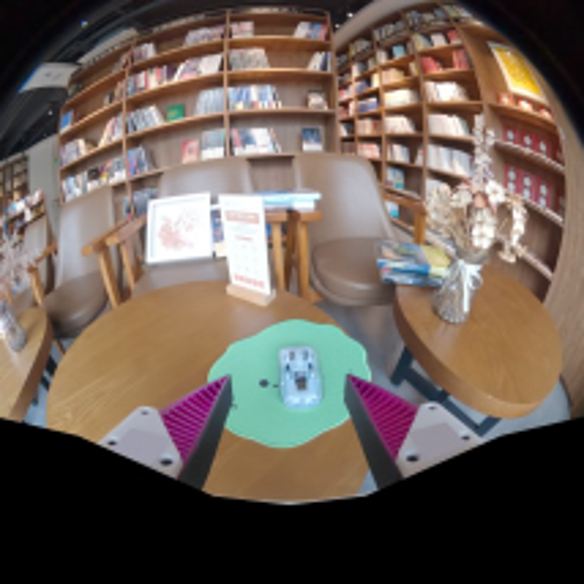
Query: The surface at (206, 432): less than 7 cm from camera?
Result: Nope.
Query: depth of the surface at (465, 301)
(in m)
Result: 0.380 m.
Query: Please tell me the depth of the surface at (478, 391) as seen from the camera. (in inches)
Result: 10.7 in.
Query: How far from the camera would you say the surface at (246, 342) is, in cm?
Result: 39.6 cm.
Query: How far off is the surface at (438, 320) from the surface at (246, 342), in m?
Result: 0.383 m.
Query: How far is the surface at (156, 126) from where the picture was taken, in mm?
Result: 1271 mm.
